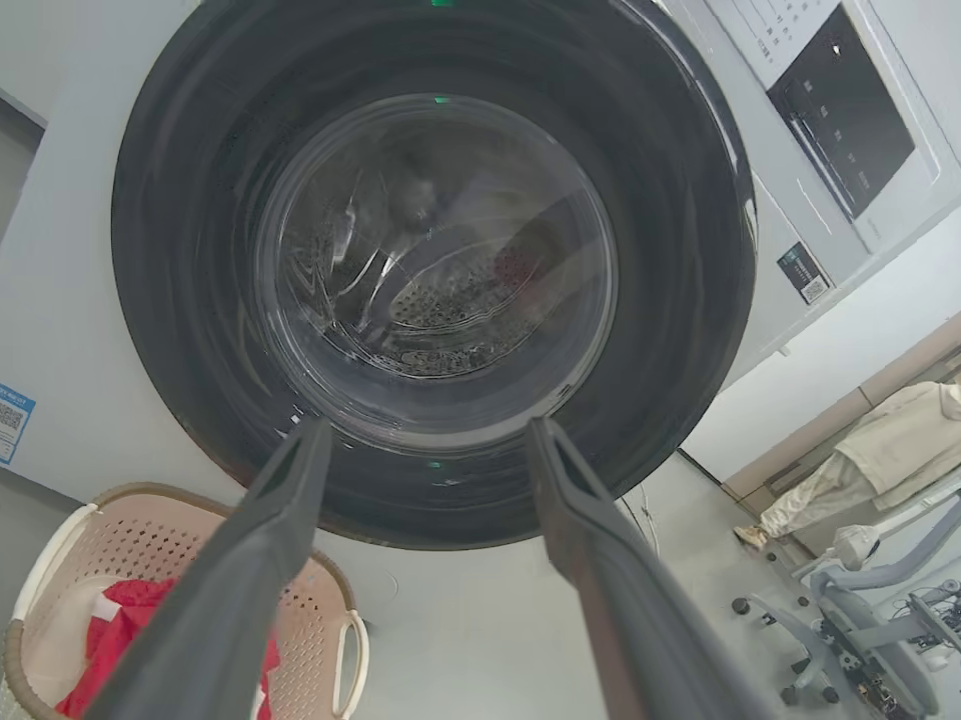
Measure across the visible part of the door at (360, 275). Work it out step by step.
Actual size ≈ 44.3 cm
Edge pixels: (115, 275), (753, 275)
Size in pixels = 753 - 115 = 638 px
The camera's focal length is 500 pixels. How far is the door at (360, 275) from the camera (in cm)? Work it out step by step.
Depth = focal length · actual size / size in pixels = 500 · 44.3 / 638 = 34.7 cm
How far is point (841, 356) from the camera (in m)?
2.875
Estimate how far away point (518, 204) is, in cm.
39.3
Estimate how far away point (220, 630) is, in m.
0.062
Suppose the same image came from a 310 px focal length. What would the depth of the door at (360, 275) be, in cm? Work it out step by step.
Depth = focal length · actual size / size in pixels = 310 · 44.3 / 638 = 21.5 cm
